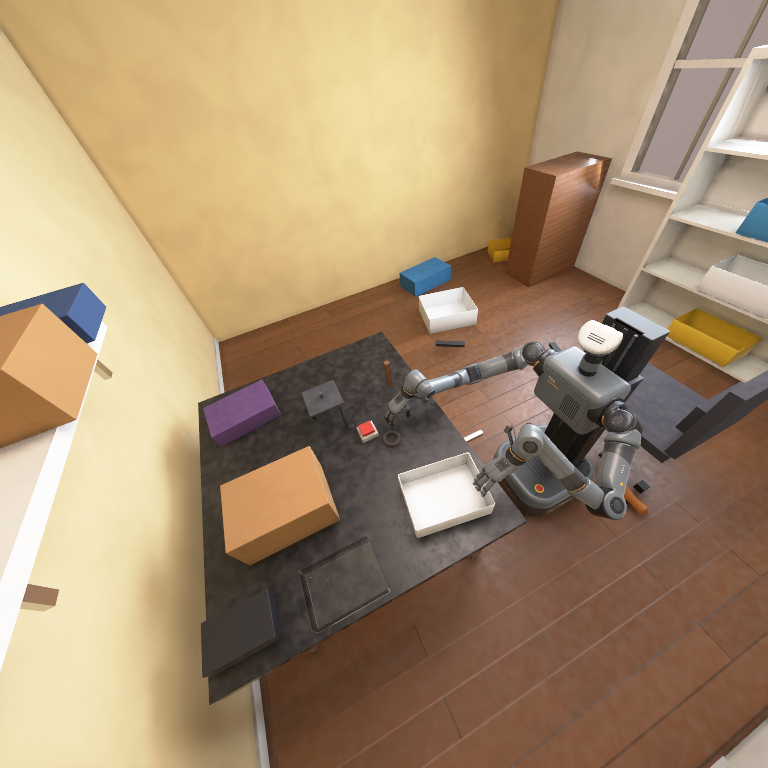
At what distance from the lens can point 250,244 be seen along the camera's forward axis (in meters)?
2.904

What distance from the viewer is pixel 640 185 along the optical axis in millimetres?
2551

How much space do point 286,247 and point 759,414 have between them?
3.958 metres

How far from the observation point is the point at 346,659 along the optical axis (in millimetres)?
1512

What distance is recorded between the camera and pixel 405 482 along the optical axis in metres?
1.276

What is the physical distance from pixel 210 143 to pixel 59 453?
2.684m

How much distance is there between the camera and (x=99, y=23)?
5.968ft

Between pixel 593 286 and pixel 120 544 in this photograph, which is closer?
pixel 120 544

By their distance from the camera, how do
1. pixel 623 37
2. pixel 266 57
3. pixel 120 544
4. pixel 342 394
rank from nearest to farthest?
pixel 120 544 < pixel 342 394 < pixel 266 57 < pixel 623 37

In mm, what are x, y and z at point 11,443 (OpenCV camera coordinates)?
(-784, 125, 648)

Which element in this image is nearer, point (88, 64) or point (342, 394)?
point (342, 394)

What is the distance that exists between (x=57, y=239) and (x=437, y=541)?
6.962 feet

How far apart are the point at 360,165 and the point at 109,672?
3506 millimetres

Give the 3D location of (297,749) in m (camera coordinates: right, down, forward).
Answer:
(-0.375, 1.584, 1.335)

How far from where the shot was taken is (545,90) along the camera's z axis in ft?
10.080

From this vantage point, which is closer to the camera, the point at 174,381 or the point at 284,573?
the point at 284,573

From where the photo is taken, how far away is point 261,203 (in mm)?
2730

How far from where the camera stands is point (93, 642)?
84.3 centimetres

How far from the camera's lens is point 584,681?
136.5cm

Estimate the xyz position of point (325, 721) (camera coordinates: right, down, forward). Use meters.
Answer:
(-0.262, 1.512, 1.381)

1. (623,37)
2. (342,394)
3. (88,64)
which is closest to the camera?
(342,394)

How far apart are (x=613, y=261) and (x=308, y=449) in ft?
11.674

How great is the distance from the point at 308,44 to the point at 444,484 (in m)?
3.121
